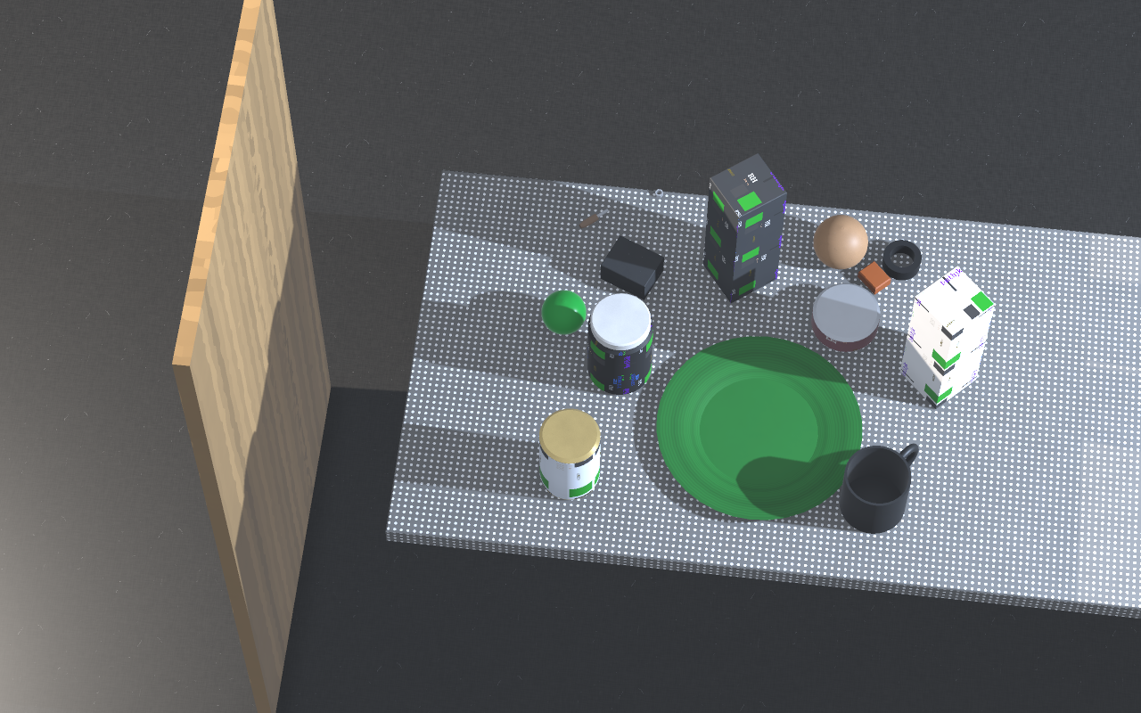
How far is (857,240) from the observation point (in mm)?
3865

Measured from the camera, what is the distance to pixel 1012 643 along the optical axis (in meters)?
4.402

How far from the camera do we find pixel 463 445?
3798 millimetres

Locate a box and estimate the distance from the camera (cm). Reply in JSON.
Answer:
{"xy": [947, 337], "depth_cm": 366.6}

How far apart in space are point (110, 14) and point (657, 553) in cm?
166.0

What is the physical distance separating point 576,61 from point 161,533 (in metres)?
1.026

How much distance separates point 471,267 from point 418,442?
258mm

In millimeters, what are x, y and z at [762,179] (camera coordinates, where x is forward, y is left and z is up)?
(3729, -234, 216)

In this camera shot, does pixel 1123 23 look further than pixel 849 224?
Yes

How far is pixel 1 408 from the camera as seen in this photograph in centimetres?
458.2

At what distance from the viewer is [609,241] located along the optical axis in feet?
12.911

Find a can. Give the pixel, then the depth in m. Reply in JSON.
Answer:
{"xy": [845, 317], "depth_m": 3.843}

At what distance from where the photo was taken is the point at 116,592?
4.441 m

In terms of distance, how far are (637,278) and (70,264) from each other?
1.191 m

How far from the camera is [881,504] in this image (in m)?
3.671

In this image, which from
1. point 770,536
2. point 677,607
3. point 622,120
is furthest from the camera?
point 622,120

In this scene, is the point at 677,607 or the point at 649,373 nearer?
the point at 649,373

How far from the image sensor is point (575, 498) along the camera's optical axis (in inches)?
147.87

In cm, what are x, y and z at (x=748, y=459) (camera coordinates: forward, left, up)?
(378.4, -22.0, -12.7)
